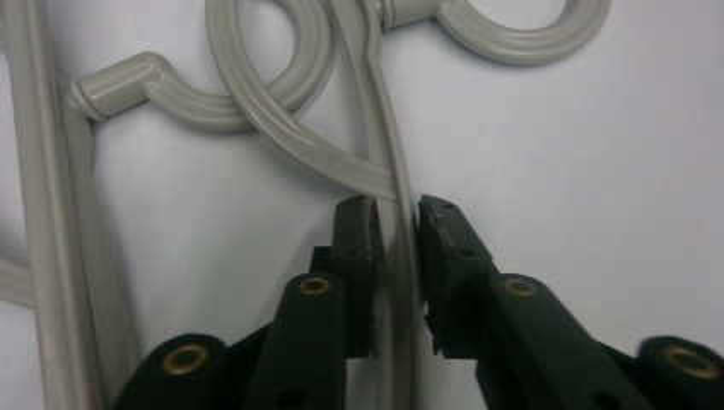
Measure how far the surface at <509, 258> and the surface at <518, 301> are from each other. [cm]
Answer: 5 centimetres
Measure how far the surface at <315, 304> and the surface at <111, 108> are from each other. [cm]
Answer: 10 centimetres
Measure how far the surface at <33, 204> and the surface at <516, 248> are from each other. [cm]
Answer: 12 centimetres
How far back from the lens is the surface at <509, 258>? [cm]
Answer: 11 centimetres
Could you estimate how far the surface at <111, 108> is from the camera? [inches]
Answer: 5 inches
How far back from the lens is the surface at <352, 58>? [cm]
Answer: 12 centimetres
